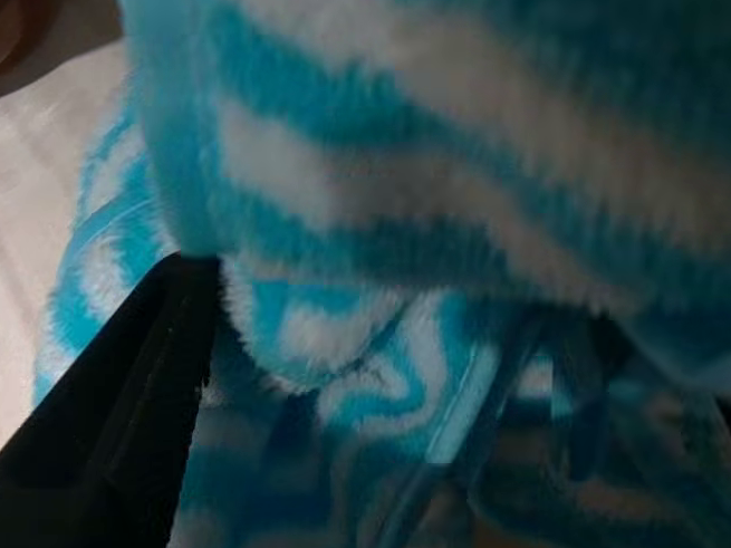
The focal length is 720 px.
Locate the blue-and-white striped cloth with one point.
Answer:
[486,148]

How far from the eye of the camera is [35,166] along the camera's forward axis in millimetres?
192

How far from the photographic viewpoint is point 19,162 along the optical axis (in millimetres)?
192

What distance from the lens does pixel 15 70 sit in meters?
0.19

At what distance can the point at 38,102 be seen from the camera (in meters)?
0.19

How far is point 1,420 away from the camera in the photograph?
7.29 inches
